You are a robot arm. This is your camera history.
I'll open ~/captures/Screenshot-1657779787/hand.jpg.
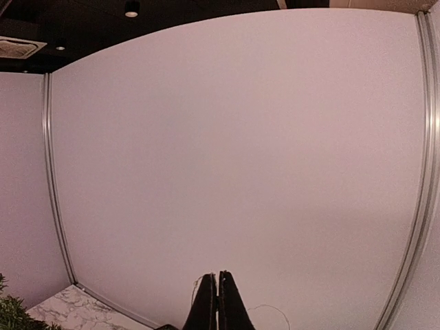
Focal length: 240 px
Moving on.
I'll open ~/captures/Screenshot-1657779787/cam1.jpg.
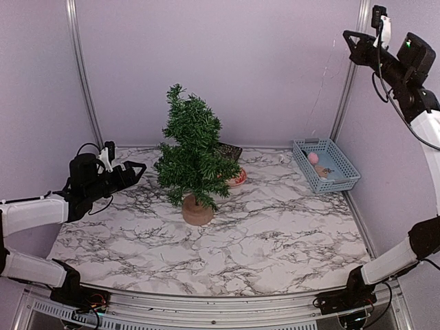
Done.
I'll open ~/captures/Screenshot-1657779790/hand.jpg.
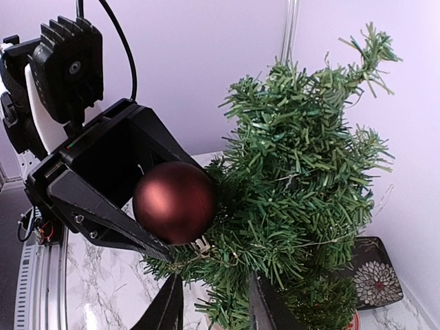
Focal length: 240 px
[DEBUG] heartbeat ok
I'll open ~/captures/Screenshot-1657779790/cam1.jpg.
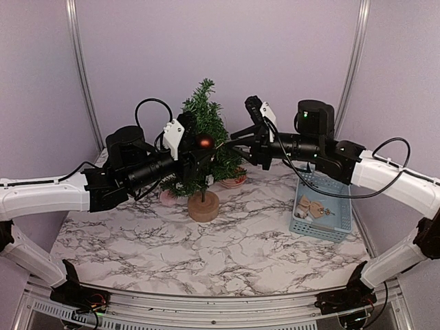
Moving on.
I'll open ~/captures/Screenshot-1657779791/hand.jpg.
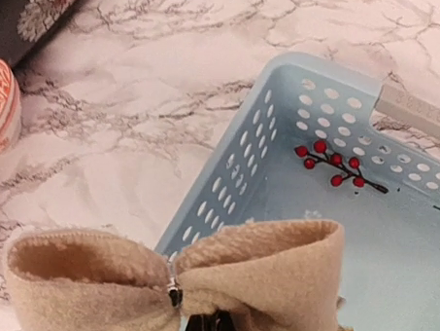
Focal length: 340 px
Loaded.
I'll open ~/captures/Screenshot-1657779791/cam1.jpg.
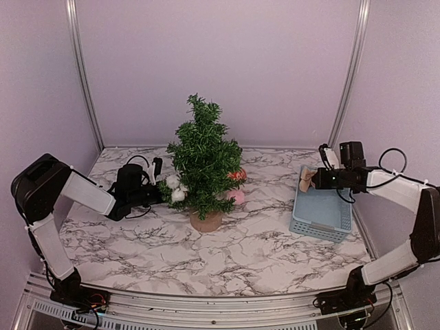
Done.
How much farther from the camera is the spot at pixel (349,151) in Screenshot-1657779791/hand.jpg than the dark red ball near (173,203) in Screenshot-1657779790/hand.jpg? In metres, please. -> 0.108 m
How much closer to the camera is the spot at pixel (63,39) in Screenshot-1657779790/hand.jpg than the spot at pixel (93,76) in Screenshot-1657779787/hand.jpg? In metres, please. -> 0.590 m
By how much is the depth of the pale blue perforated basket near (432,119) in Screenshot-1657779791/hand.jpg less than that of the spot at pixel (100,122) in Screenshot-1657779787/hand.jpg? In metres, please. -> 0.521 m
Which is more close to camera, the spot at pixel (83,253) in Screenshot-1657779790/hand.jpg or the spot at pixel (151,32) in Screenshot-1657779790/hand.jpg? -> The spot at pixel (83,253) in Screenshot-1657779790/hand.jpg
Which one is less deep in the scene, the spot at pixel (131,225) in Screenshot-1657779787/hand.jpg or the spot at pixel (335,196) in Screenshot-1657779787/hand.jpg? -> The spot at pixel (335,196) in Screenshot-1657779787/hand.jpg
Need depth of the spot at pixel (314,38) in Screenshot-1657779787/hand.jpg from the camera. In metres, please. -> Approximately 0.406 m
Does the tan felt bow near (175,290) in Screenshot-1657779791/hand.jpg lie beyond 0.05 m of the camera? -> Yes
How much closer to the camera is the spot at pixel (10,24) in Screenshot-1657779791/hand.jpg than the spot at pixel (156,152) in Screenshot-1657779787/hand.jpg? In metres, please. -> 0.233 m
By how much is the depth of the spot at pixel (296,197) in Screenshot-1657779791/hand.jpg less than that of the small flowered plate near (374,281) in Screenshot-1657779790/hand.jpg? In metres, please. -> 0.175 m
